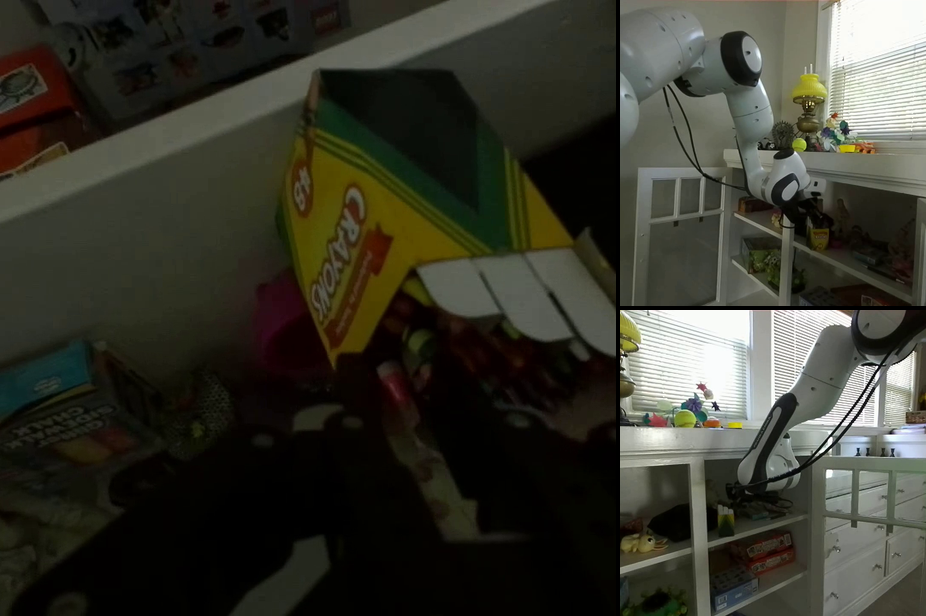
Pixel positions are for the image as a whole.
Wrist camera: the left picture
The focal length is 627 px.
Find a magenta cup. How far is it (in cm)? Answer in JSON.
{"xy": [282, 329], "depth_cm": 27.6}
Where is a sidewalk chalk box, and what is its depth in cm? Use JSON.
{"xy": [29, 420], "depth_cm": 27.7}
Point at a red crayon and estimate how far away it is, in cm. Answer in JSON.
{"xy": [395, 388], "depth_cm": 20.5}
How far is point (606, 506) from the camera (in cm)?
9.5
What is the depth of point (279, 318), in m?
0.27
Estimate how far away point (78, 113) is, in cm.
42.5
